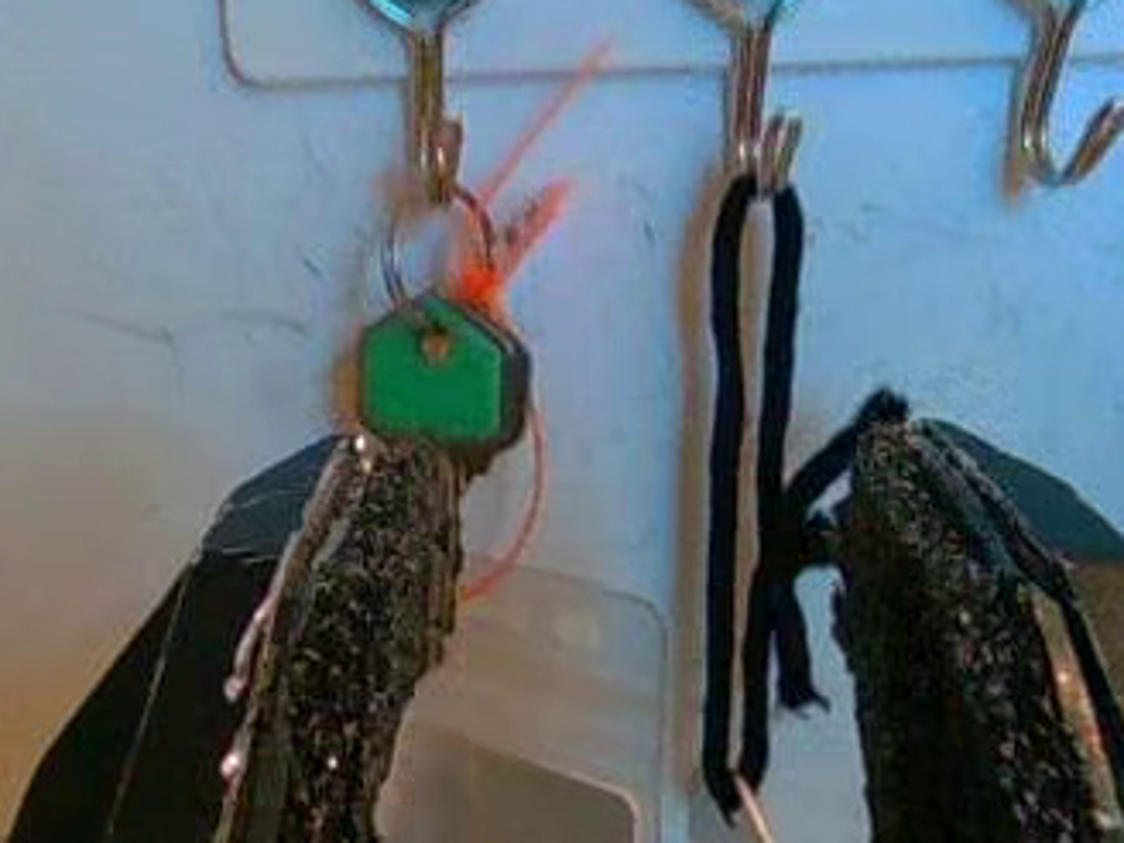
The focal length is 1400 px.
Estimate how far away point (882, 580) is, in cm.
9.7
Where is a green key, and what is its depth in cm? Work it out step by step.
Pixel: (443, 378)
Edges: (361, 347), (524, 409)
Size in the image = √((524 - 361)² + (409 - 347)²) = 174 px
True size ≈ 1.8 cm
Depth = focal length × true size / size in the image = 1400 × 1.8 / 174 = 14.5 cm
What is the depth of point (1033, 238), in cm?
15.0
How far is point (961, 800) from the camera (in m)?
0.080
